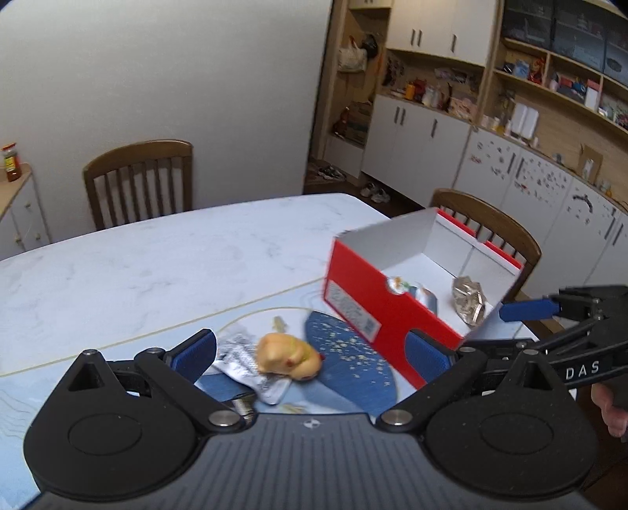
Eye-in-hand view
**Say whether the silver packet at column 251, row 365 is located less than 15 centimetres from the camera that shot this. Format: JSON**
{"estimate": false}

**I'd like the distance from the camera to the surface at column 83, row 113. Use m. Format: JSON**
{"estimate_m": 0.715}

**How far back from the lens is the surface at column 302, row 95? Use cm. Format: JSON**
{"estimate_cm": 120.0}

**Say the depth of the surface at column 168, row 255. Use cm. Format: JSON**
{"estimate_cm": 46.7}

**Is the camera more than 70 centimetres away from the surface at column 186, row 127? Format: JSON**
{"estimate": true}

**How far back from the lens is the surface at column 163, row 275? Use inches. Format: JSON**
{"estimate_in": 16.8}

